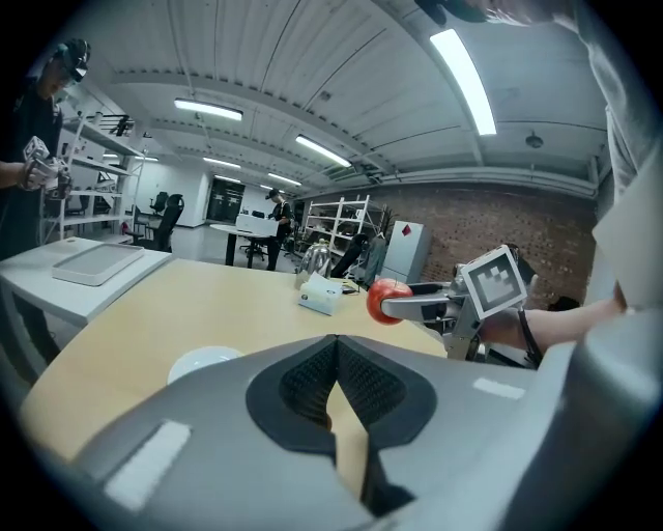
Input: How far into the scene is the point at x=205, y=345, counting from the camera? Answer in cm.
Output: Depth: 24.0 centimetres.
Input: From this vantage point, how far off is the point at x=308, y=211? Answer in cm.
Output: About 493.5 centimetres from the camera.
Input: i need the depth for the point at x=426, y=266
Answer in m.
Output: It's about 2.558 metres away.
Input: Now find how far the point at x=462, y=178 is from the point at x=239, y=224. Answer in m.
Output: They're about 3.578 metres apart.
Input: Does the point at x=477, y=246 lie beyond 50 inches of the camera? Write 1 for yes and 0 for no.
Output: 1
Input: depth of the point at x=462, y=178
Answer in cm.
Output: Maybe 193.1 centimetres.
